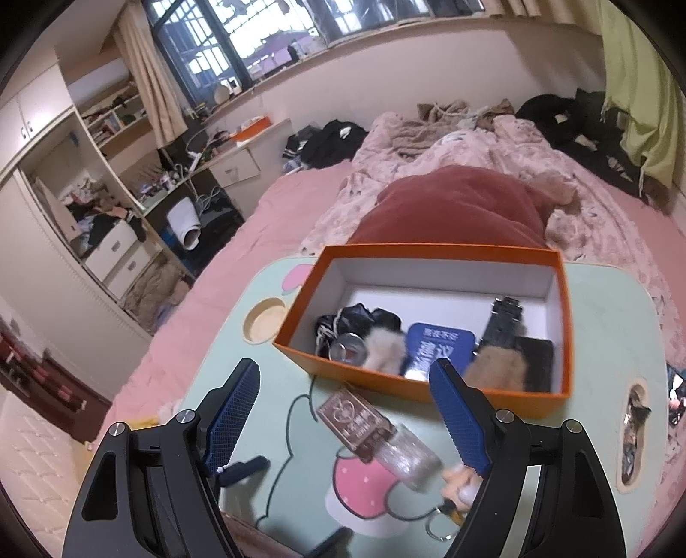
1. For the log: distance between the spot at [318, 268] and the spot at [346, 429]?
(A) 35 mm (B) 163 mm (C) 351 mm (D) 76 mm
(B) 163 mm
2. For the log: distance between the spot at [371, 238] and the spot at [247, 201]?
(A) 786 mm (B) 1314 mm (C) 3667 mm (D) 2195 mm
(B) 1314 mm
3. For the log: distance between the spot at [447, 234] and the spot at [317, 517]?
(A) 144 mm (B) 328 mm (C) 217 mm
(B) 328 mm
